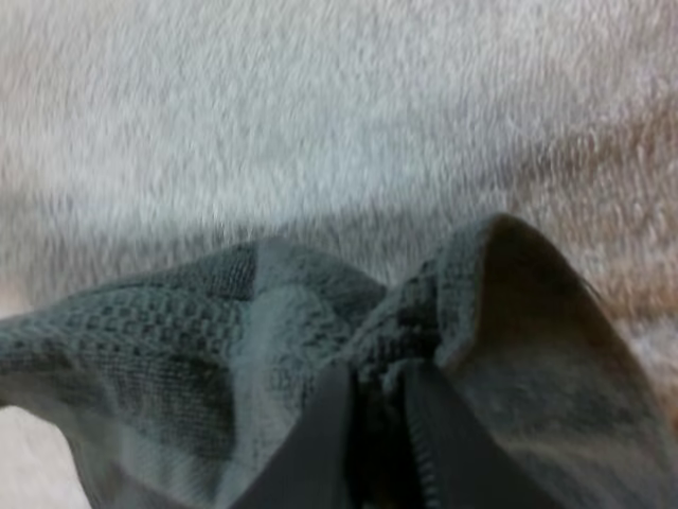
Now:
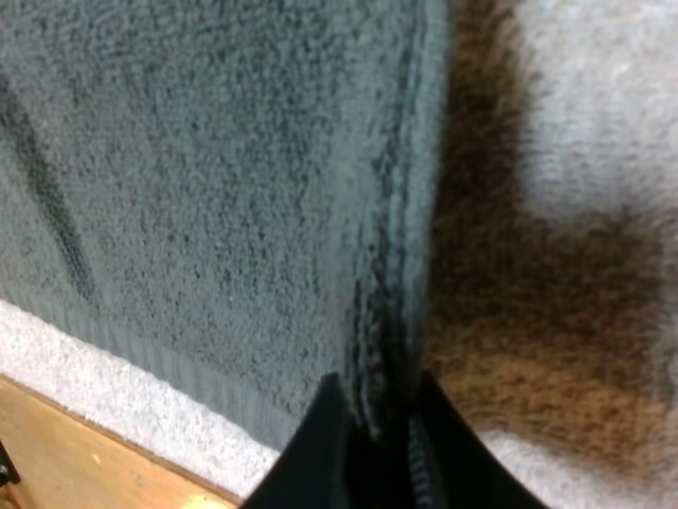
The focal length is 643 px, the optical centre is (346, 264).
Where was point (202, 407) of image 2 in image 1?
out of view
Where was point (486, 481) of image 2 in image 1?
on the gripper
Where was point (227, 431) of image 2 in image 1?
out of view
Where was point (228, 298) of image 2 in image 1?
out of view
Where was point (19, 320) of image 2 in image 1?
out of view
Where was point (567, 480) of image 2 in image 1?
out of view
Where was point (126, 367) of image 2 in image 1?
out of view
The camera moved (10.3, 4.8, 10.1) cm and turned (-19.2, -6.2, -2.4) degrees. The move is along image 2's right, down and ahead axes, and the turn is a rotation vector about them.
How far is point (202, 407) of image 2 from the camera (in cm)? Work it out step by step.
In image 1: out of view, so can't triangulate
Estimated depth ~ 19.6 cm
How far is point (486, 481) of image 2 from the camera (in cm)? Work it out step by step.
In image 1: it moves with the camera, so can't triangulate
Estimated depth ~ 7.5 cm
